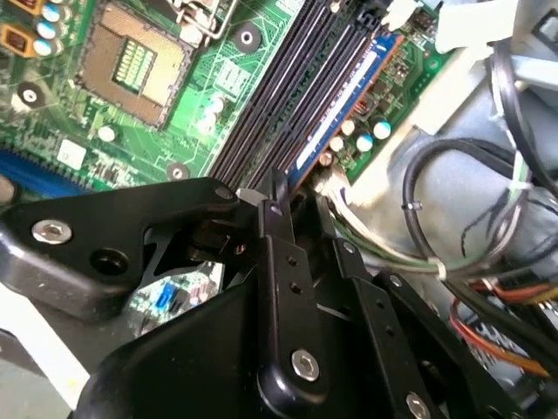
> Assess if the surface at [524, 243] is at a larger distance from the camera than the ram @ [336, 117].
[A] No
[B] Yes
B
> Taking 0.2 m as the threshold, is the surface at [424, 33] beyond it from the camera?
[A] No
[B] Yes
A
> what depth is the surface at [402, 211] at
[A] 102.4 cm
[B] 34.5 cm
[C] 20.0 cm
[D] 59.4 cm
C
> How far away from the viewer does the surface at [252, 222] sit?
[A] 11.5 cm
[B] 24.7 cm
A
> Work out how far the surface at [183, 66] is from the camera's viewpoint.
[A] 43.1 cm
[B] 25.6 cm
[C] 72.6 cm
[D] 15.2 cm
D
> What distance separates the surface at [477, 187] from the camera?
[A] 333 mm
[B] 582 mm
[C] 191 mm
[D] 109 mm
C
